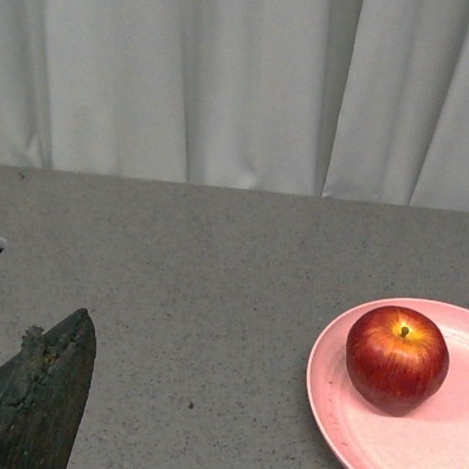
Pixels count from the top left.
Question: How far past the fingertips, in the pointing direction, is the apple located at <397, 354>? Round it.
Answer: 21 cm

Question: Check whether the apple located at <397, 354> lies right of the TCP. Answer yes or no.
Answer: Yes

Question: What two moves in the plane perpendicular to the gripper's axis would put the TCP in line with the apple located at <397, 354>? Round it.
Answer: Right 10 cm / down 20 cm

